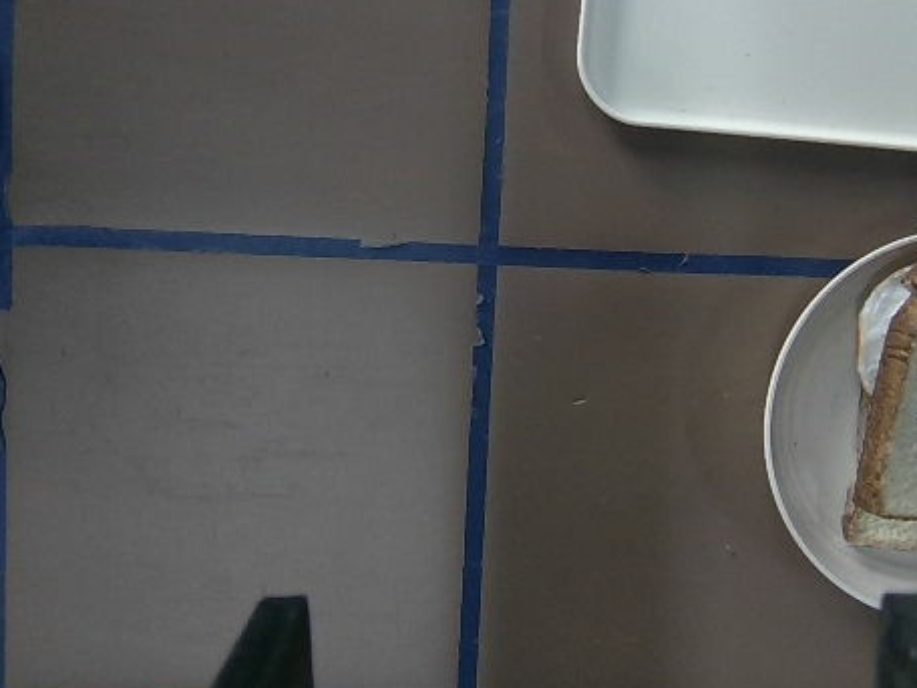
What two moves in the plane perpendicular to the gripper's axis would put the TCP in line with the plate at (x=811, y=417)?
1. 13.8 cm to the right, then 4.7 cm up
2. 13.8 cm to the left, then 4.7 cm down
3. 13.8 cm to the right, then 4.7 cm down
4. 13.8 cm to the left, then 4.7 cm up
3. 13.8 cm to the right, then 4.7 cm down

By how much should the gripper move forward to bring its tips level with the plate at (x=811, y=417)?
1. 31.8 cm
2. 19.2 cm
1. 31.8 cm

